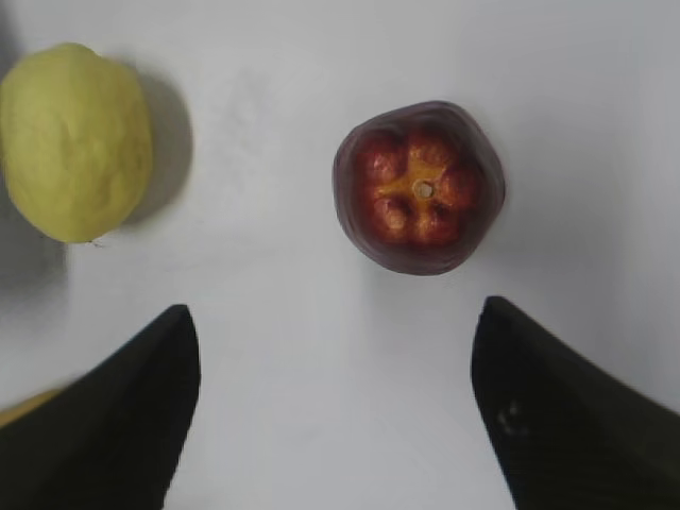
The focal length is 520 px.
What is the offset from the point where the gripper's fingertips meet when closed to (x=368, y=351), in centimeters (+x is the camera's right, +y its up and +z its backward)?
(1.5, -3.4, -14.9)

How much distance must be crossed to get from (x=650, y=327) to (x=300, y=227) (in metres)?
0.182

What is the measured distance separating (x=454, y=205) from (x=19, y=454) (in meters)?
0.144

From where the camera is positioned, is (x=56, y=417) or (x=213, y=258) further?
(x=213, y=258)

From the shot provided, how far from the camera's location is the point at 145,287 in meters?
0.270

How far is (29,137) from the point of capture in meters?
0.201

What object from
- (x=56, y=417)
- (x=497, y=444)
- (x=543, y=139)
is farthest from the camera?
(x=543, y=139)

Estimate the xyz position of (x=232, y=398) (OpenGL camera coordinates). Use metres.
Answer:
(-0.059, -0.087, -0.279)

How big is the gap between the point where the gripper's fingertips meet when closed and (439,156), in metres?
0.085

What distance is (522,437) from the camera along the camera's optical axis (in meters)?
0.097

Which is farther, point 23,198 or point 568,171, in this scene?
point 568,171

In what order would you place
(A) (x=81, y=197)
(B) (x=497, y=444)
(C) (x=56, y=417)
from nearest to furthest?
(C) (x=56, y=417), (B) (x=497, y=444), (A) (x=81, y=197)

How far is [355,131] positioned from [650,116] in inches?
5.75

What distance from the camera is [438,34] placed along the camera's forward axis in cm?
24.4

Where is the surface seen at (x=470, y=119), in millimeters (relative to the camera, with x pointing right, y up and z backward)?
(59, 54, -243)

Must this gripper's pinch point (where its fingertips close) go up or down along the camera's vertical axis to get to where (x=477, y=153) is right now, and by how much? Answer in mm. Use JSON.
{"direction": "up", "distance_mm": 55}

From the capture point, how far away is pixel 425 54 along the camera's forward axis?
245 millimetres

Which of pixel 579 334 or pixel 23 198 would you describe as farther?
pixel 579 334

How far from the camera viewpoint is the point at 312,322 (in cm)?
26.9

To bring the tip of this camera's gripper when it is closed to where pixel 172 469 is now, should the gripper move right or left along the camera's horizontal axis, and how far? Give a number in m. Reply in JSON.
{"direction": "left", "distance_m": 0.033}

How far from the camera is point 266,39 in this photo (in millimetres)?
248

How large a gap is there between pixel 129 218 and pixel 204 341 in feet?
0.242

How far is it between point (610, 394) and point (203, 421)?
0.244 metres

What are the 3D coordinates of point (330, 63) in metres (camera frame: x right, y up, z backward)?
(-0.005, 0.082, -0.248)

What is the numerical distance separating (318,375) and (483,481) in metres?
0.106

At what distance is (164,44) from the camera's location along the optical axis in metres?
0.250

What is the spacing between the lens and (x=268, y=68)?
25.0cm
